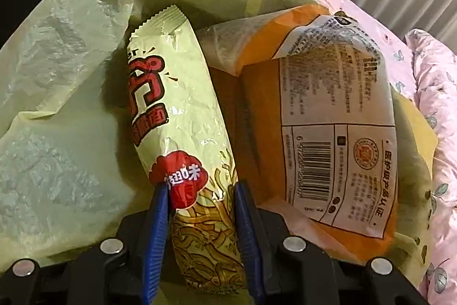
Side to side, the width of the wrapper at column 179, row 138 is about 4.0 centimeters.
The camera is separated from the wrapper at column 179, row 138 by 12.4 centimeters.
